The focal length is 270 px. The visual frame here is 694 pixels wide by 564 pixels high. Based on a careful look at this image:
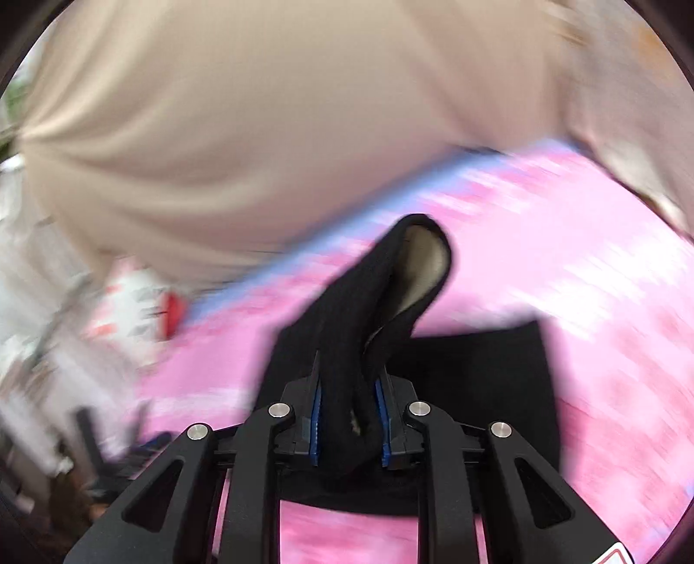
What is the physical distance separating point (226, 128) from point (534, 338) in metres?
0.553

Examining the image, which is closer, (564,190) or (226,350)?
(564,190)

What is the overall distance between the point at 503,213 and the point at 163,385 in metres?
0.906

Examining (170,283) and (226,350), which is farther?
(170,283)

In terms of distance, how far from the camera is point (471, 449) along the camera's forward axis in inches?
2.45

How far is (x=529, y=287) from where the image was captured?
24.7cm

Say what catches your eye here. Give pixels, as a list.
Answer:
- pants [359,330]

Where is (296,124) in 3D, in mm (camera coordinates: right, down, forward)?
(-94, -303, 411)

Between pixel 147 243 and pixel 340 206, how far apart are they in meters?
0.568

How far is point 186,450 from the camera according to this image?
5.5cm

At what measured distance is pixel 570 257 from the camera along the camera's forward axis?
0.233 m

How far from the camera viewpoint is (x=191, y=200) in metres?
0.501

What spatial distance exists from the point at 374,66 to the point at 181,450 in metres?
0.534

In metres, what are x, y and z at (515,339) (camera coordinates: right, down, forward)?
(0.139, 0.039, 0.190)

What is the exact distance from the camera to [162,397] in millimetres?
565

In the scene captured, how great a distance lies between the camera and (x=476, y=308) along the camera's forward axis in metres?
0.275

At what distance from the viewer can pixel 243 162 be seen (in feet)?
1.493

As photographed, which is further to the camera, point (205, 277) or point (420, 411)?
point (205, 277)
